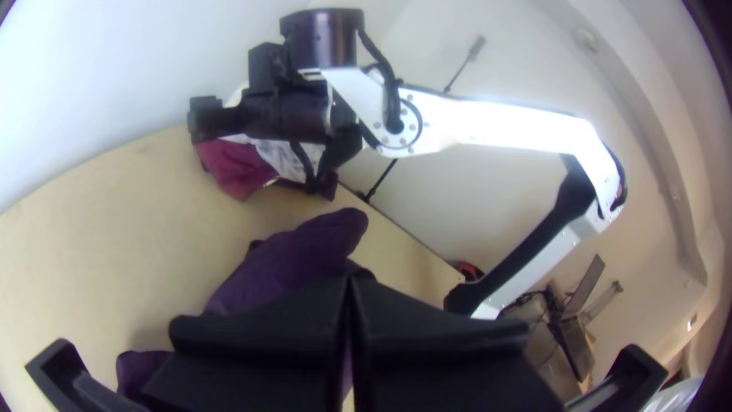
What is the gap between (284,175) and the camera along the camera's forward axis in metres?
0.483

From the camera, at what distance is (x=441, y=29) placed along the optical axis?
1178 millimetres

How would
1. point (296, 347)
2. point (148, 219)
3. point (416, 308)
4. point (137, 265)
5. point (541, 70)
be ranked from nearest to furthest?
point (296, 347) → point (416, 308) → point (137, 265) → point (148, 219) → point (541, 70)

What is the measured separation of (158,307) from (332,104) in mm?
303

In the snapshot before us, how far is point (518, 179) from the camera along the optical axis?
1.269 m

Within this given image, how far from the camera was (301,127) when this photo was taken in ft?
0.719

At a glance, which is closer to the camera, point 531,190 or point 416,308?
point 416,308

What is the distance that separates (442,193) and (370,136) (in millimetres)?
1403

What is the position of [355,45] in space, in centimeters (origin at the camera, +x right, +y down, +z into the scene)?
(0.7, -13.6, 18.6)

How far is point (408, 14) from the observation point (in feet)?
3.978

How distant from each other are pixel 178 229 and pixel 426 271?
1.638ft

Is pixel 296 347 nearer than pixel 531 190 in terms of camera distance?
Yes

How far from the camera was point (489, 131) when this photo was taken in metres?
0.177

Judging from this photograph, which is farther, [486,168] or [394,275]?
[486,168]

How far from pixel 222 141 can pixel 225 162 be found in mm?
48

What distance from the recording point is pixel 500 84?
1167 millimetres

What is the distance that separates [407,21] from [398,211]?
1.208m

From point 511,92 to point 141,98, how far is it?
1.627 m

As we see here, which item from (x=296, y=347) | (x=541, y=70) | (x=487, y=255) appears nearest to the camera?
(x=296, y=347)

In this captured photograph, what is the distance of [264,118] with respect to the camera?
0.760ft

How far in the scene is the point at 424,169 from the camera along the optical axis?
1463mm

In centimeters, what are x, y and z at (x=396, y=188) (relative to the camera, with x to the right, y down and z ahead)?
(29.8, -13.6, 159.1)

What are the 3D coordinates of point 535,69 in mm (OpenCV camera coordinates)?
(1045, -788, 1022)
